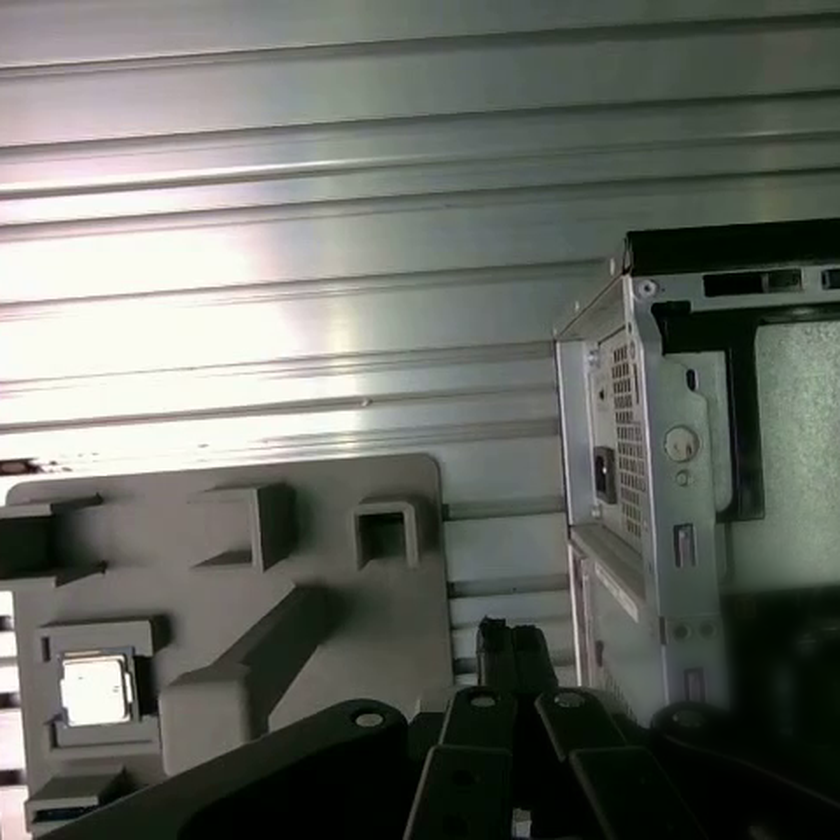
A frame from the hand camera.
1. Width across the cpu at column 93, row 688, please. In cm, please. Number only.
3.4
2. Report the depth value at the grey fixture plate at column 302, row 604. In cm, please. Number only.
31.5
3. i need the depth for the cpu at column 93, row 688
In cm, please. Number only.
33.3
